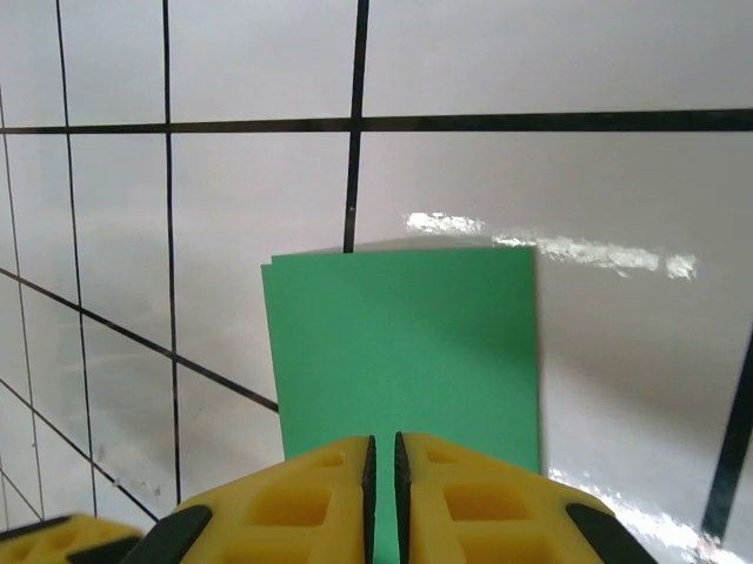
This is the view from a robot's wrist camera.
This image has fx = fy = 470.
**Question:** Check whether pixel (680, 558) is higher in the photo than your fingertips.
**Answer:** No.

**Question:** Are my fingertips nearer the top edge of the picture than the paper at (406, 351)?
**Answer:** No.

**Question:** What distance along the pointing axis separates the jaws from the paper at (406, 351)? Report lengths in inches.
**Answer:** Close to 1.7 in.

